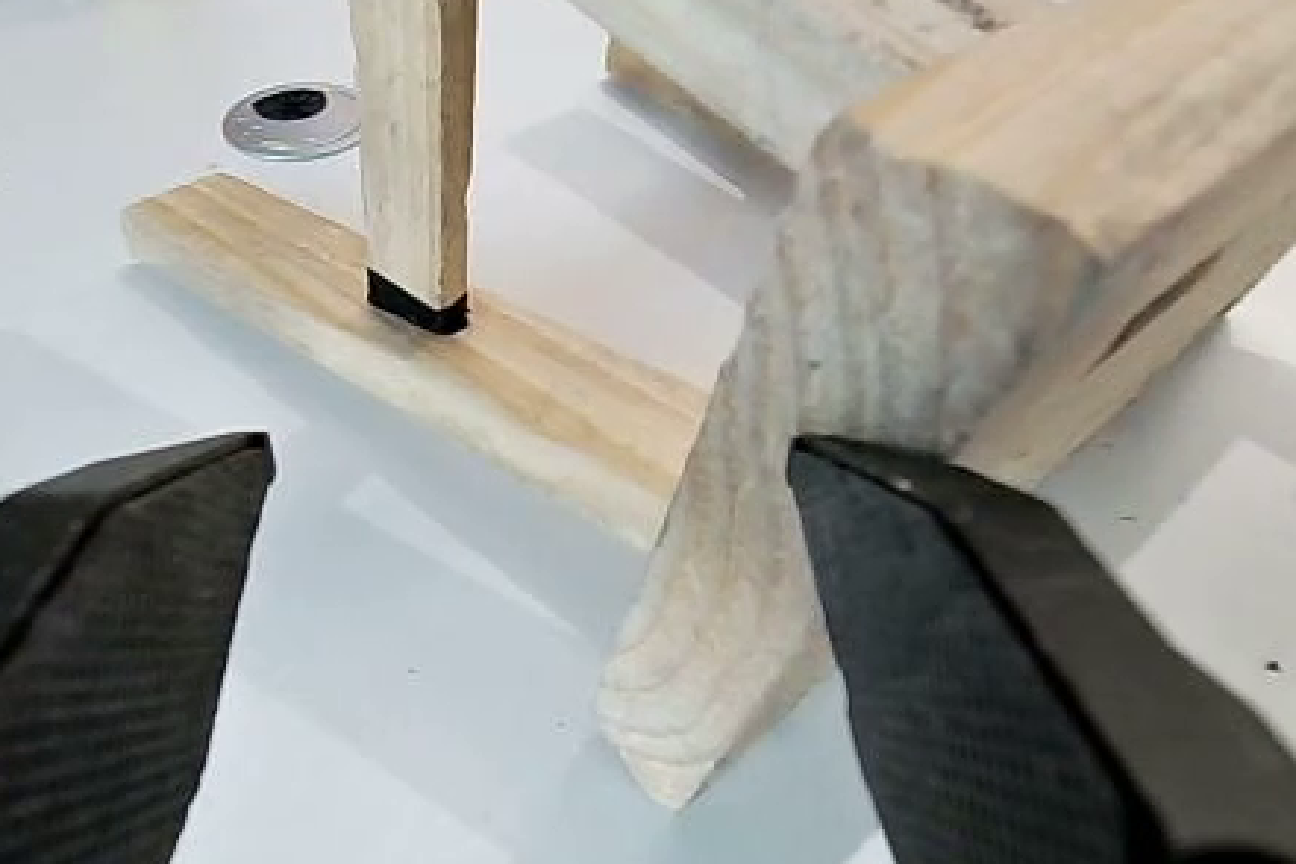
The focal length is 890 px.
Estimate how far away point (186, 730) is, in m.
0.081
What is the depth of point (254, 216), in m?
0.273
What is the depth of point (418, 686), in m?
0.185
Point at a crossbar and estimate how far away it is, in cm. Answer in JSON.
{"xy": [409, 72], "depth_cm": 17.7}
